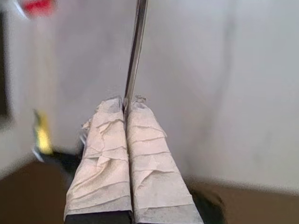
**Question:** What is the depth value of the surface at x=66, y=97?
**Answer:** 81.5 centimetres.

**Question:** The surface at x=105, y=75 to the surface at x=66, y=97, how far?
**Answer:** 12.8 centimetres.

**Question:** Tell me the distance from the viewpoint to the surface at x=280, y=75.
**Answer:** 72.6 centimetres.

**Question:** From where this photo was taken, how far away is the surface at x=31, y=126?
**Answer:** 77.7 centimetres.

